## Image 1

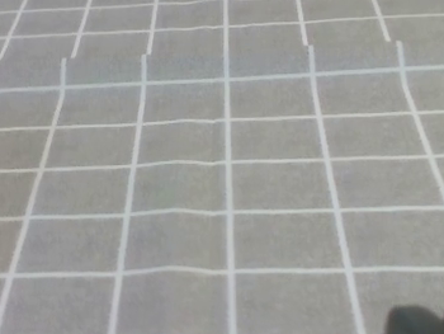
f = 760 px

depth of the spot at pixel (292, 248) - 33.4 centimetres
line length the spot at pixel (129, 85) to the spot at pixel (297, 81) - 9.6 centimetres
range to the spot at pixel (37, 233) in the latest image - 34.6 centimetres
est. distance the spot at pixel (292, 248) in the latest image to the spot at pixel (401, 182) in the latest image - 6.9 centimetres
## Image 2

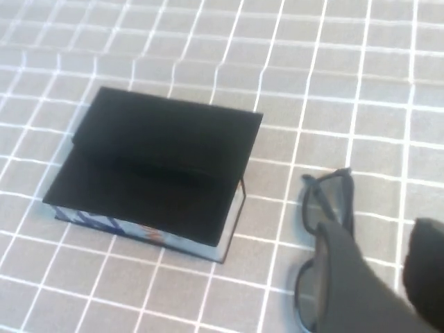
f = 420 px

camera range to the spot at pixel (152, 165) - 36.2 centimetres
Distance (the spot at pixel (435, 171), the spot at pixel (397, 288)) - 10.9 centimetres
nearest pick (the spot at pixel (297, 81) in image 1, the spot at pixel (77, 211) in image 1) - The spot at pixel (77, 211) in image 1
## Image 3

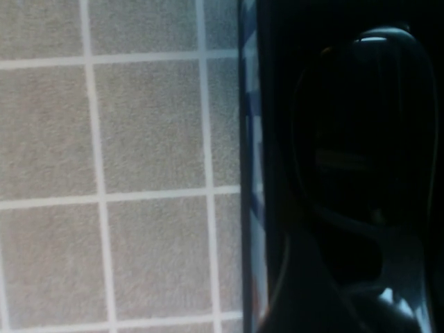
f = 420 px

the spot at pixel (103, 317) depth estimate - 15.7 centimetres
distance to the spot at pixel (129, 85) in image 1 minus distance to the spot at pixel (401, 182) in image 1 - 7.6 centimetres
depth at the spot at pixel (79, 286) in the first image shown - 31.8 centimetres
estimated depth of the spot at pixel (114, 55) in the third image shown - 14.5 centimetres
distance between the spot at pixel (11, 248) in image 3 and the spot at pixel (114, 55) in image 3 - 7.8 centimetres
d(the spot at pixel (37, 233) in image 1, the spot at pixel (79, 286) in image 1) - 4.3 centimetres
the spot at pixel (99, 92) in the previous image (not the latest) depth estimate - 41.2 centimetres
